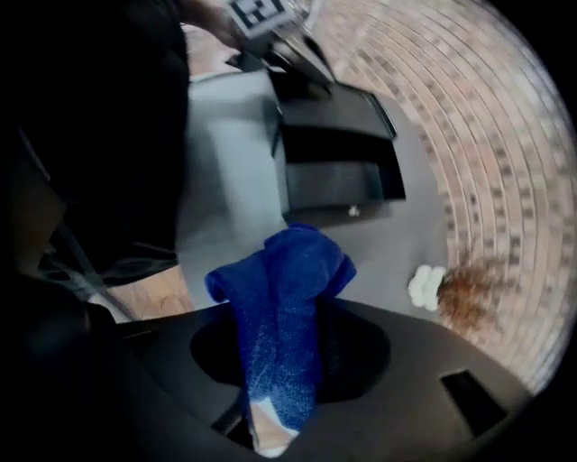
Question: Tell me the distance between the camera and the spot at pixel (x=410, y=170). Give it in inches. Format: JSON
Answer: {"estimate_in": 12.5}

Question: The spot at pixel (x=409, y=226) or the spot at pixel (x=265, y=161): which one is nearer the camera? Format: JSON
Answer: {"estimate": "spot at pixel (x=265, y=161)"}

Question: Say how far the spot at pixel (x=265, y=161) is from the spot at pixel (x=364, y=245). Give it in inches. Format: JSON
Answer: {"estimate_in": 9.7}

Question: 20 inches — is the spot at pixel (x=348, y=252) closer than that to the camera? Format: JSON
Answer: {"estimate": true}

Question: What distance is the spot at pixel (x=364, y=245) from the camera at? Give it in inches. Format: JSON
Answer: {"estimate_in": 9.9}

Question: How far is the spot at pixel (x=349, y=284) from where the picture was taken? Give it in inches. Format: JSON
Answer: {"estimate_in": 9.2}

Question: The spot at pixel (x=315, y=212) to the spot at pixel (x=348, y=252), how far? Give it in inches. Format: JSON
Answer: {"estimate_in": 3.8}

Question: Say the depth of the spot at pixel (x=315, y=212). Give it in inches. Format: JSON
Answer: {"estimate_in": 9.1}

